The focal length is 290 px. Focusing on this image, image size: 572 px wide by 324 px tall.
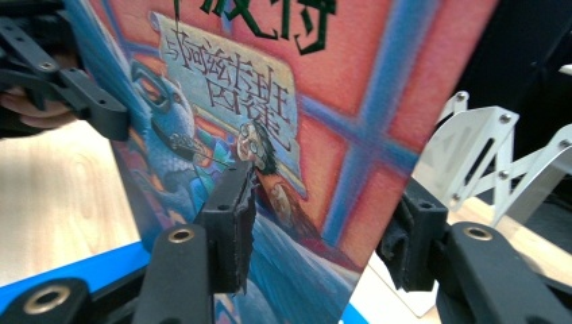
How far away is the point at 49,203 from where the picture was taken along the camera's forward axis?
0.981 ft

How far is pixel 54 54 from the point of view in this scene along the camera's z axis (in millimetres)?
190

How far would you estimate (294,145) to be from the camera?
0.091 m

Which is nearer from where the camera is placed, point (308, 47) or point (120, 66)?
point (308, 47)

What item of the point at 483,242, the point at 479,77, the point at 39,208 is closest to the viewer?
the point at 483,242

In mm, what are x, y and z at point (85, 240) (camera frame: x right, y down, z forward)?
(-186, 73, 271)

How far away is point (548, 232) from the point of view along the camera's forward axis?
1480 millimetres

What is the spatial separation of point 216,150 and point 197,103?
20 millimetres

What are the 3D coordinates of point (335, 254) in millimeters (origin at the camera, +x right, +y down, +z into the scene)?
(17, 31, 97)

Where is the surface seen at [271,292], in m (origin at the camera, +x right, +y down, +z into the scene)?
(-0.006, 0.058, 0.131)

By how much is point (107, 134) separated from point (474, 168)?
35.9 cm

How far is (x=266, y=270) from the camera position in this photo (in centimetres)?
12.9

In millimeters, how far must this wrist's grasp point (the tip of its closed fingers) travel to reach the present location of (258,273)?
54

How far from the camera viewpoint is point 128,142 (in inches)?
6.73

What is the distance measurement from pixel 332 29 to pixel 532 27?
6.003 feet

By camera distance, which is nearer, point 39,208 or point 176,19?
point 176,19

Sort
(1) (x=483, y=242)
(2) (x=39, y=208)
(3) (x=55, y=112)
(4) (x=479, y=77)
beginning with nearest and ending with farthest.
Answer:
(1) (x=483, y=242), (3) (x=55, y=112), (2) (x=39, y=208), (4) (x=479, y=77)

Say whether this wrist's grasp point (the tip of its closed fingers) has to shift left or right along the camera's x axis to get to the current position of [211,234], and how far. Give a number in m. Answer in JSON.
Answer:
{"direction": "left", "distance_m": 0.026}

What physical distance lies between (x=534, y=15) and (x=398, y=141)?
185.0 cm

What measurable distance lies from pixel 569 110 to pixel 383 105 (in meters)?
1.924

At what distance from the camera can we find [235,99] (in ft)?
0.330

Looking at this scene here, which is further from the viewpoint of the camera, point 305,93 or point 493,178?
point 493,178

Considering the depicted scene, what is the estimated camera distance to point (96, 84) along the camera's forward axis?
0.546ft

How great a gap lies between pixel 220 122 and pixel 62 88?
0.353 feet

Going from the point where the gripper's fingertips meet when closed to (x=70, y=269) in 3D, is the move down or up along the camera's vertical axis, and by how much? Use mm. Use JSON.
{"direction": "down", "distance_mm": 73}

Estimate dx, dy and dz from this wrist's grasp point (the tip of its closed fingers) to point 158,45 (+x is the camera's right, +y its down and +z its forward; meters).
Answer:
(-0.059, -0.053, 0.004)

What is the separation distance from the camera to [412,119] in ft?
0.214
